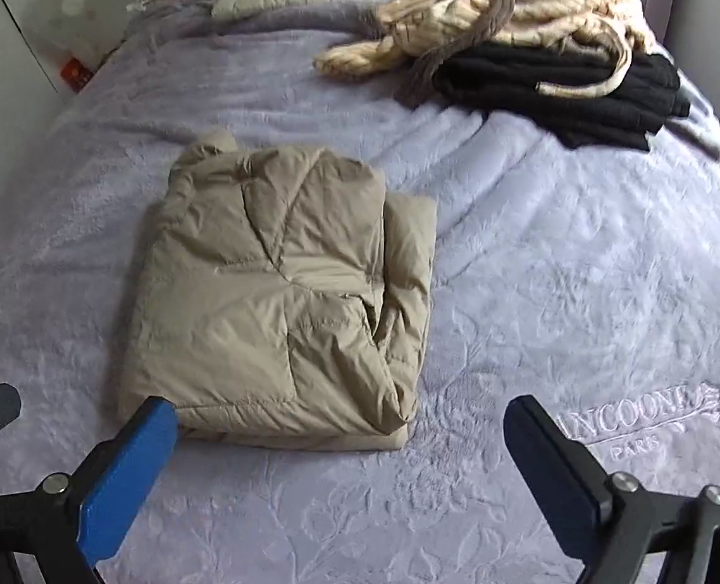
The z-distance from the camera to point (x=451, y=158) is 42.4 centimeters.
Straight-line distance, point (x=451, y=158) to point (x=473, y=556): 39.5 centimeters.
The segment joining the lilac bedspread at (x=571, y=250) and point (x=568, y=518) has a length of 32.7 centimeters.
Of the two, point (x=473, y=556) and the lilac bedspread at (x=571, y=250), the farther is the lilac bedspread at (x=571, y=250).
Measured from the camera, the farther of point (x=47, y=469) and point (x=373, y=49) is point (x=373, y=49).
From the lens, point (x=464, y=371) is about 29.0 centimeters away.
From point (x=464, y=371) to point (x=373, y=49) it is 54.4 centimeters.
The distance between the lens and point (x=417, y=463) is 25.2 centimeters.
